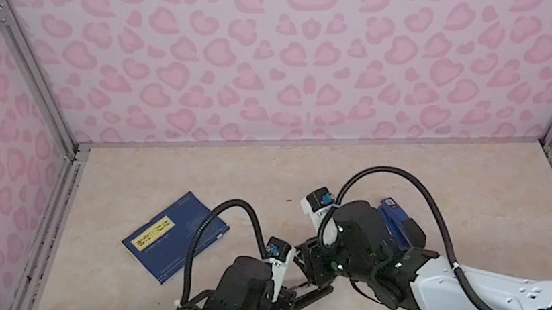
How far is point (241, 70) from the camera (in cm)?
110.4
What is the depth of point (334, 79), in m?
1.129
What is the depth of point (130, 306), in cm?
95.9
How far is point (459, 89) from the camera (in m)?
1.159
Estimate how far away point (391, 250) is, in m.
0.711
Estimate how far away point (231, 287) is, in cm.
65.7
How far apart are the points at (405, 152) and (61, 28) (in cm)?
80.9
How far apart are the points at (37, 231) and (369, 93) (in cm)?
81.2
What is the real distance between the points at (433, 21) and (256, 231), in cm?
60.2
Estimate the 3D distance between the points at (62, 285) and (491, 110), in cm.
103.2
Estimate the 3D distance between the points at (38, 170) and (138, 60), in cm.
34.4
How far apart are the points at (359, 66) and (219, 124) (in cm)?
36.2
